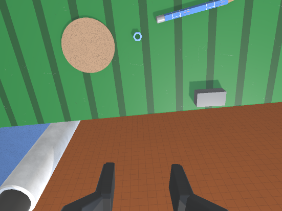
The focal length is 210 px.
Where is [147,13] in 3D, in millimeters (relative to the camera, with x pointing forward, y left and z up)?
(333, -11, 145)

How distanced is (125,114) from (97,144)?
586 mm

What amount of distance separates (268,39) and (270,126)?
72.9 centimetres

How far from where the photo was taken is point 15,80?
368 millimetres

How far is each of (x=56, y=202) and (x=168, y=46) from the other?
591 mm

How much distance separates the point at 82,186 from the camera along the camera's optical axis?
27.62 inches

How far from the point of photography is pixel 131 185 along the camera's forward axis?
0.689m

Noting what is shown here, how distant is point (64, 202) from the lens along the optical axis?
2.099ft

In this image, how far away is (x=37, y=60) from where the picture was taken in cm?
35.6

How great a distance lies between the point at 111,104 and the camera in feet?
1.286

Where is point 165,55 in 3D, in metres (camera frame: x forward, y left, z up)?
(0.360, -0.040, 0.084)

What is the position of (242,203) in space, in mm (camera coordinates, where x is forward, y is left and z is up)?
(592, -285, -276)

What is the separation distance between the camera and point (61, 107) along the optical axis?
391 mm

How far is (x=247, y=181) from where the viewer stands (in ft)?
2.183

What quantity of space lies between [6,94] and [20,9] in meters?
0.154

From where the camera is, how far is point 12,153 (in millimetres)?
1470

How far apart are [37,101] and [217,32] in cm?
34.0

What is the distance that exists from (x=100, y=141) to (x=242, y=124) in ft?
2.198
